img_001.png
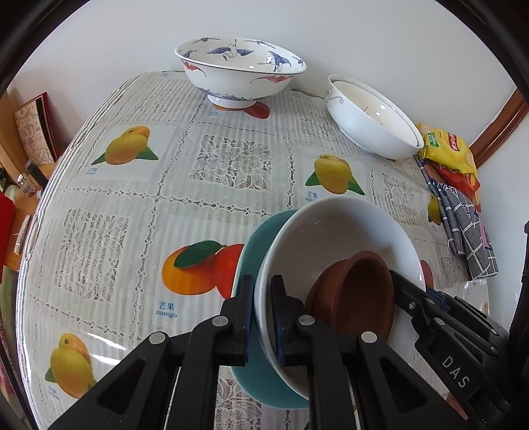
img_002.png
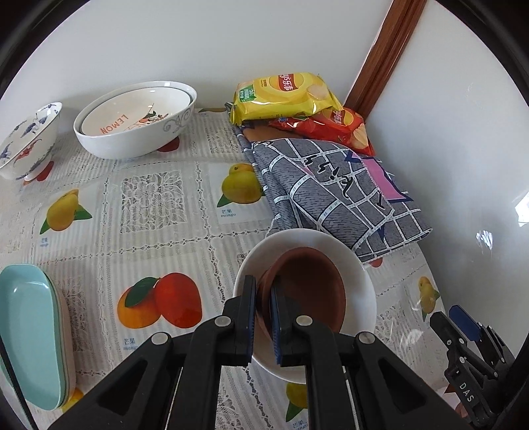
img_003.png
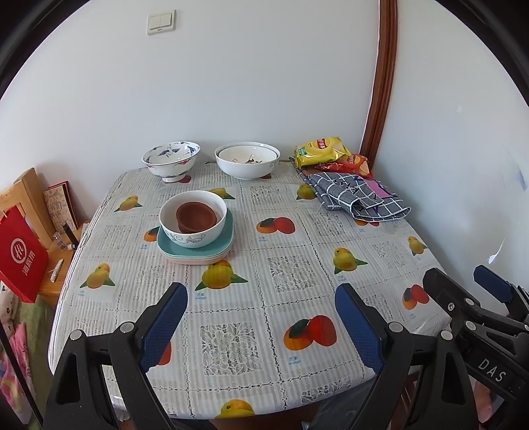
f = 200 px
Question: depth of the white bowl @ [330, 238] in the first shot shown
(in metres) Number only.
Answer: 0.128

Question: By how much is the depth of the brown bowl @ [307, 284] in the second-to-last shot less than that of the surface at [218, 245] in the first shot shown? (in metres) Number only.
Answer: 0.035

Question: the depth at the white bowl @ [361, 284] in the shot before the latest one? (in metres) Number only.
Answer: 0.162

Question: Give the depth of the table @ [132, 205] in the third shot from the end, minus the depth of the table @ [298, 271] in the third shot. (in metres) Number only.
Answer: -0.197

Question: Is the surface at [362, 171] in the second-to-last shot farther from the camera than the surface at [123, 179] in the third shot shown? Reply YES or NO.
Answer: NO

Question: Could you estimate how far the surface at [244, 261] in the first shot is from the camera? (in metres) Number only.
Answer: 0.125

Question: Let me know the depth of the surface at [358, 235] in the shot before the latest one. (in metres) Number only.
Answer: 0.168

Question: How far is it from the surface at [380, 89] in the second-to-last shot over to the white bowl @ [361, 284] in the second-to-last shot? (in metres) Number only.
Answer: 0.529

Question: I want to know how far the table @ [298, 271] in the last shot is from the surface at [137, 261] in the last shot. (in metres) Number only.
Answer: 0.305

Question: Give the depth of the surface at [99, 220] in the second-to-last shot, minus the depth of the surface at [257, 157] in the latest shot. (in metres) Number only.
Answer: -0.470

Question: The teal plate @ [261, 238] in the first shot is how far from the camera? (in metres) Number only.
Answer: 0.136

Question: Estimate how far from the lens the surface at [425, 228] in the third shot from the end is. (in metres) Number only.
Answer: 0.247

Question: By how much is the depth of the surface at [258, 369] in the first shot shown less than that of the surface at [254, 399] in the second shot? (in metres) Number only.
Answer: 0.037

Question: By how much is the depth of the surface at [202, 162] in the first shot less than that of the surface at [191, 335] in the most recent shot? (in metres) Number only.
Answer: 0.058

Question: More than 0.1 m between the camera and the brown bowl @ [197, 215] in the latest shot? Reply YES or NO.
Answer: YES

